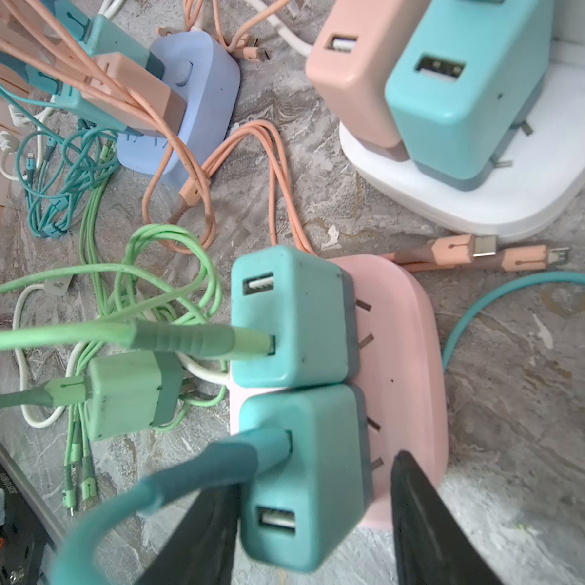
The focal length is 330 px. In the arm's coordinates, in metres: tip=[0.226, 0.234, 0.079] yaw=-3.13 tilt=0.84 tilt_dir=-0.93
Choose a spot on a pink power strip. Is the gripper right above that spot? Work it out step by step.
Pink power strip: at (400, 379)
Spot straight below the gripper: (305, 473)
Gap right in the picture ≈ 0.018 m
Gap up in the picture ≈ 0.023 m
Picture right, in the arm's axes = (cos(yaw), sin(yaw)) = (cos(-3.13), sin(-3.13)) = (-1.000, -0.012)
Picture up, in the arm's axes = (-sin(yaw), cos(yaw)) = (0.012, -1.000)
Move = gap right × picture right + gap up × picture up = 0.018 × (-1.000, -0.012) + 0.023 × (0.012, -1.000) = (-0.018, -0.023) m
Goal = tip + move = (0.226, 0.234) + (-0.018, -0.023) = (0.208, 0.211) m
Length of the move = √((-0.018)² + (-0.023)²) = 0.029 m
Lined up (within 0.02 m)? 0.029 ≥ 0.02, so no
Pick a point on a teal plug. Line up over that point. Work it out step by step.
Teal plug: at (293, 299)
Spot straight below the gripper: (305, 473)
Gap right in the picture ≈ 0.002 m
Gap up in the picture ≈ 0.046 m
Picture right, in the arm's axes = (cos(yaw), sin(yaw)) = (cos(-3.13), sin(-3.13)) = (-1.000, -0.012)
Picture up, in the arm's axes = (-sin(yaw), cos(yaw)) = (0.012, -1.000)
Move = gap right × picture right + gap up × picture up = 0.002 × (-1.000, -0.012) + 0.046 × (0.012, -1.000) = (-0.001, -0.046) m
Goal = tip + move = (0.226, 0.234) + (-0.001, -0.046) = (0.225, 0.188) m
Length of the move = √((-0.001)² + (-0.046)²) = 0.046 m
Already lined up (within 0.02 m)? 0.046 ≥ 0.02, so no
